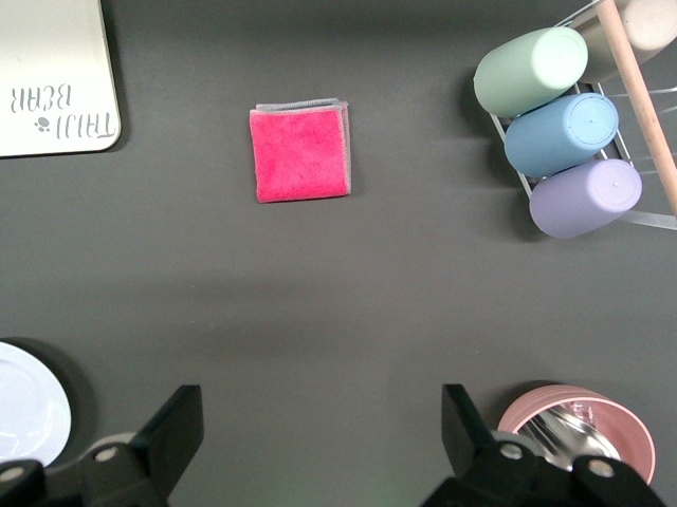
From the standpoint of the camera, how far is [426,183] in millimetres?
535

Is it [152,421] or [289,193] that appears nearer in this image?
[152,421]

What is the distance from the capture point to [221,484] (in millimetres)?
639

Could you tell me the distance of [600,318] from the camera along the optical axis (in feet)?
1.861

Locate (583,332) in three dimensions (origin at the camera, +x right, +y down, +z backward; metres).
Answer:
(0.340, 0.109, -0.572)

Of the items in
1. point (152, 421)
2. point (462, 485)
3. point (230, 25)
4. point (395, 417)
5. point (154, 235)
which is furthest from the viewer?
point (395, 417)

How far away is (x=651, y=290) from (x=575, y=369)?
147 mm

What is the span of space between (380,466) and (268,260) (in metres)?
0.360

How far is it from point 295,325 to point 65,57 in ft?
1.505

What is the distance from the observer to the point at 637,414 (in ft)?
1.949

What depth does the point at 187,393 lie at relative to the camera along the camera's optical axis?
14.0 cm

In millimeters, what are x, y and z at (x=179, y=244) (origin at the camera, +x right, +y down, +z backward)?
(-224, -14, -562)

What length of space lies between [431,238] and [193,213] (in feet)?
1.059

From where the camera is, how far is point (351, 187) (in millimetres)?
539

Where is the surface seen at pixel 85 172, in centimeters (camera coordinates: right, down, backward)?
(-34.5, -11.1, -54.6)

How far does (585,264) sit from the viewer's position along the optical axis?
1.811 feet

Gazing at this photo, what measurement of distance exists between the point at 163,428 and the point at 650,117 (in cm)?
40.9

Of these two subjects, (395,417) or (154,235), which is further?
(395,417)

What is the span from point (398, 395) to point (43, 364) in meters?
0.531

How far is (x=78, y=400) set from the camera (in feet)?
2.032

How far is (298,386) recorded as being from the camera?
0.601 m

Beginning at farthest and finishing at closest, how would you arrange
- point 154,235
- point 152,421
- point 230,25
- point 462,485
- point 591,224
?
point 154,235
point 230,25
point 591,224
point 152,421
point 462,485

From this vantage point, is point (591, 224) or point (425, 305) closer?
point (591, 224)
